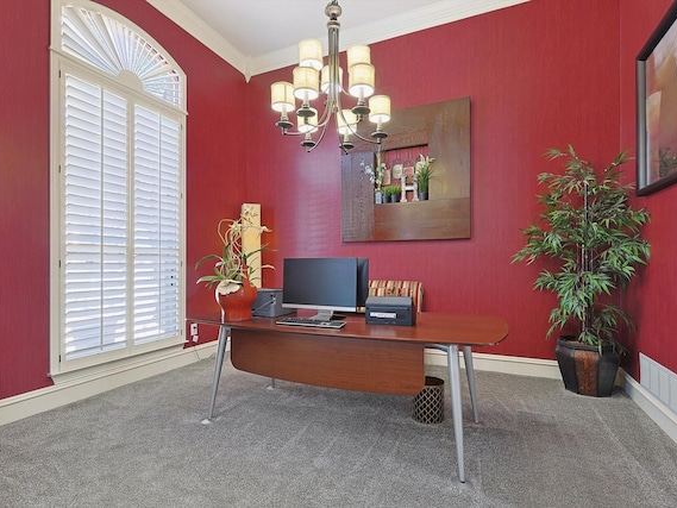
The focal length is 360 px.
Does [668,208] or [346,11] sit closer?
[668,208]

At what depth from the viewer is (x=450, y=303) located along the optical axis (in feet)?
11.4

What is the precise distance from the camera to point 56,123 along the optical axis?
2541 mm

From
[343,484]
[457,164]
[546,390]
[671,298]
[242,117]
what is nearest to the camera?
[343,484]

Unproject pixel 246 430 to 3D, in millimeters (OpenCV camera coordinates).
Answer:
(-550, 1056, 2171)

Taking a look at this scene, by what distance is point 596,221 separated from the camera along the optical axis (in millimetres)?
2736

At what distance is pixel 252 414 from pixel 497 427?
5.05 feet

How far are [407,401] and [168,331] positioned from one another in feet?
7.46

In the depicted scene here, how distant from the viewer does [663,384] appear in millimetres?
2188

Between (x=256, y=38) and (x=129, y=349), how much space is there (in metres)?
3.45

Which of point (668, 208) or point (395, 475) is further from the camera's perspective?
point (668, 208)

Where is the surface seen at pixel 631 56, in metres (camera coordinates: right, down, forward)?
(2.23, -1.50, 2.77)

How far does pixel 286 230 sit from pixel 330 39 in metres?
2.32

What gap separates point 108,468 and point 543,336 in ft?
10.6

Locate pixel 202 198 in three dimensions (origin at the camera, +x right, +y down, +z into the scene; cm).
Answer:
(-144, -60, 385)

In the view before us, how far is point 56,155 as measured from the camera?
2.53 m

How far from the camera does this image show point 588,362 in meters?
2.63

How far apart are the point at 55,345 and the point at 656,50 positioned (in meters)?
4.49

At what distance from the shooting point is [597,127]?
119 inches

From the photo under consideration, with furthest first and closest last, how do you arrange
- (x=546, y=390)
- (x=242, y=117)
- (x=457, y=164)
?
(x=242, y=117)
(x=457, y=164)
(x=546, y=390)

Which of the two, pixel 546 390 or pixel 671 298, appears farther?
pixel 546 390

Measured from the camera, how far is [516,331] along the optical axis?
3.25m

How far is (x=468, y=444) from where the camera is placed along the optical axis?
6.52 ft
